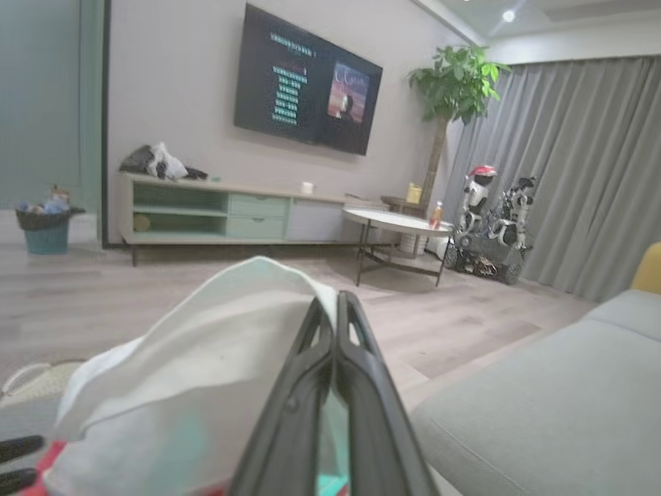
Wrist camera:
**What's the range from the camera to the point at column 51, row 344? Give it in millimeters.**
1117mm

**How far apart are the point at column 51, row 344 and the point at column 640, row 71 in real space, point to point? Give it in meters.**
4.274m

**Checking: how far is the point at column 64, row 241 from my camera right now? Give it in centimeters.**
195.9cm

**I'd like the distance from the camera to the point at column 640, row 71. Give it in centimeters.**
278.1cm

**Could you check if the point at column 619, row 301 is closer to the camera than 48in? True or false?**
false

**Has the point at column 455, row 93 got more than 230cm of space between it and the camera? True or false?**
true

